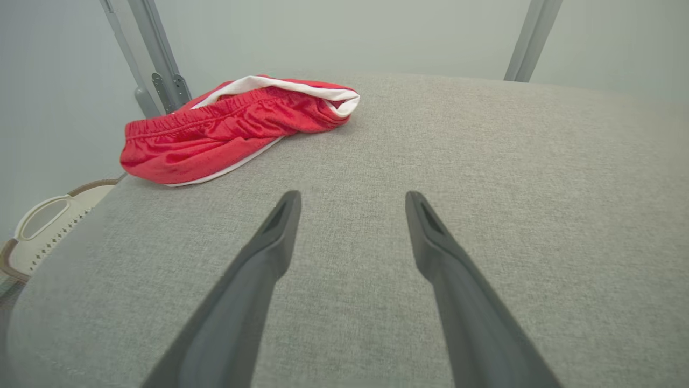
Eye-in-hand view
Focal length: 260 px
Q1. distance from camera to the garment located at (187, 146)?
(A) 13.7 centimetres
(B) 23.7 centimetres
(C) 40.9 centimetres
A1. (B)

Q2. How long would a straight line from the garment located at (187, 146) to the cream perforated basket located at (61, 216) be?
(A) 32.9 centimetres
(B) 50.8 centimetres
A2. (B)

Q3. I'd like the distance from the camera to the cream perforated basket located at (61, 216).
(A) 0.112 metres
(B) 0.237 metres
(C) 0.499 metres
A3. (C)

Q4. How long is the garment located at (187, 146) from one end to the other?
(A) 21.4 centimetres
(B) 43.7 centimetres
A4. (A)

